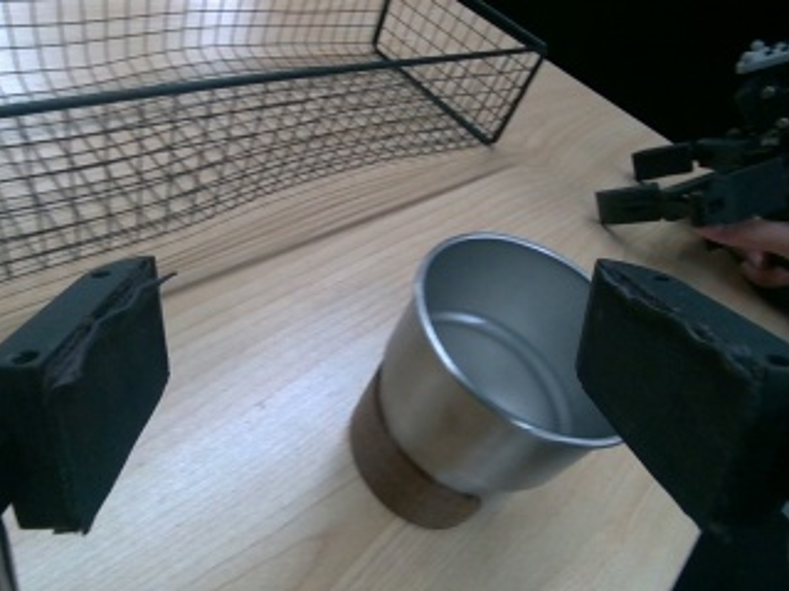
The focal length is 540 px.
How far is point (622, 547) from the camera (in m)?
0.21
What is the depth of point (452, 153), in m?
0.38
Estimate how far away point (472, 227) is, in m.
0.33
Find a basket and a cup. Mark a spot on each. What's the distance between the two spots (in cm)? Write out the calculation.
Basket: at (48, 129), depth ≈ 28.4 cm
Cup: at (477, 419), depth ≈ 14.0 cm
Difference across the image ≈ 22.7 cm
Depth difference = 28.4 - 14.0 = 14.4 cm
Straight-line distance = √(difference across the image² + depth difference²) = √(22.7² + 14.4²) = 26.9 cm
